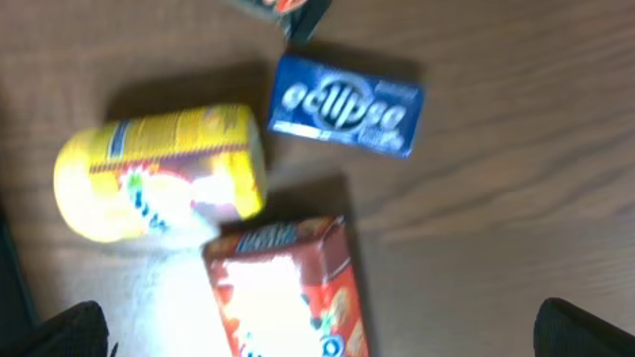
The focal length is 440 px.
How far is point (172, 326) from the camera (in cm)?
27.6
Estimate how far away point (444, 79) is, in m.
0.246
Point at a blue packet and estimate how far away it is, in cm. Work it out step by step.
Pixel: (337, 106)
Edge pixels: (273, 90), (416, 124)
Size in the image = sqrt((416 - 273)**2 + (124 - 90)**2) = 147 px
Real size ~ 7.6 cm
Distance from the camera = focal length * real size / size in the image = 440 * 7.6 / 147 = 22.7 cm
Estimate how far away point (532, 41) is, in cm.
24.2
